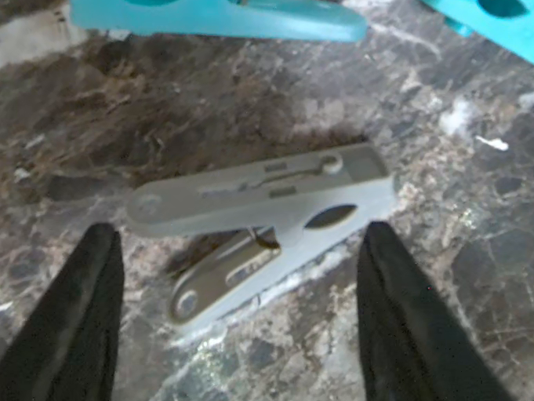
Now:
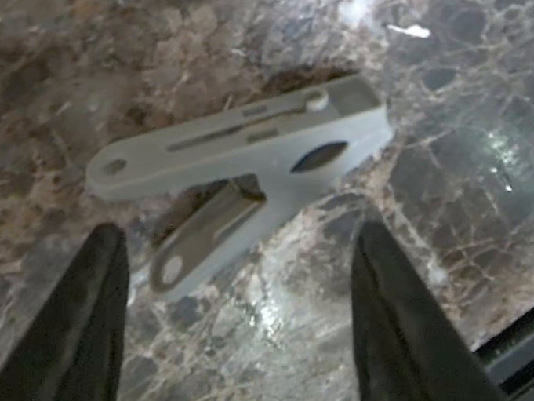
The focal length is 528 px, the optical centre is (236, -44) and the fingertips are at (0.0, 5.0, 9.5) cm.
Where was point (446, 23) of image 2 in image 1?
[522, 140]
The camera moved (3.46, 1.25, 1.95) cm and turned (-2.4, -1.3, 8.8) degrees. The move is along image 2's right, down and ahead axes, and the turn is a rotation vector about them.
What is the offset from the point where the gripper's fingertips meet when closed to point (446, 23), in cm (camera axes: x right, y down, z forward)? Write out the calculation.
Same point in image 1: (522, 140)
Lens distortion: small
Corrected for the turn = (522, 140) rotated by (2.4, 1.3, -8.8) degrees = (557, 71)
Disparity in x = 557 − 446 = 111 px
Pixels from centre = 557 − 236 = 321 px
Depth = (focal length × move right − pixels from centre × move ahead) / disparity = (528 × 3.46 − 321 × 1.95) / 111 = (1826.88 − 625.95) / 111 = 1200.93 / 111 = 10.8 cm
Right of the camera = (x − centre x) × depth / focal length = (446 − 236) × 10.8 / 528 = 4.3 cm
Down from the camera = (y − centre y) × depth / focal length = (23 − (-44)) × 10.8 / 528 = 1.4 cm
From the fingertips = (right, down, depth) − fingertips = (4.3, 1.4, 10.8) − (0.0, 5.0, 9.5) = (4.3, -3.6, 1.3) cm
Between the fingers? no
